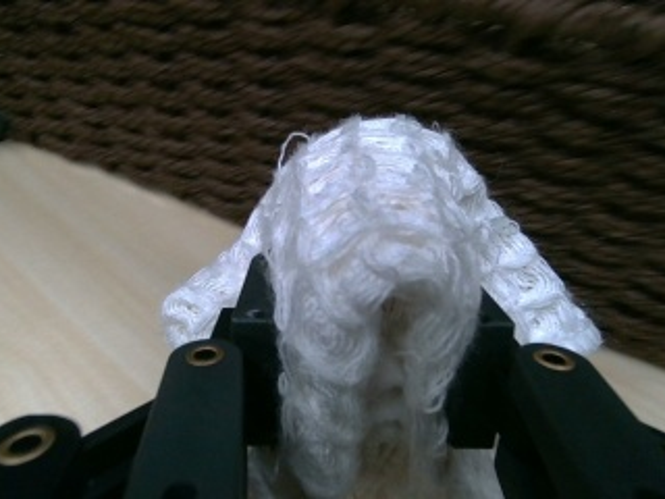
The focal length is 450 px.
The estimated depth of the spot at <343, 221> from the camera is 3 inches.
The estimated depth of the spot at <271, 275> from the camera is 3 inches.
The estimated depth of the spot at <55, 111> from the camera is 9 inches.
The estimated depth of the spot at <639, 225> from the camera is 6 inches.
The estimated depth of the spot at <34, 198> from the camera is 9 inches.
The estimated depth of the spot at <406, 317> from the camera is 3 inches.
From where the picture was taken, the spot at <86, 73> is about 8 inches away.
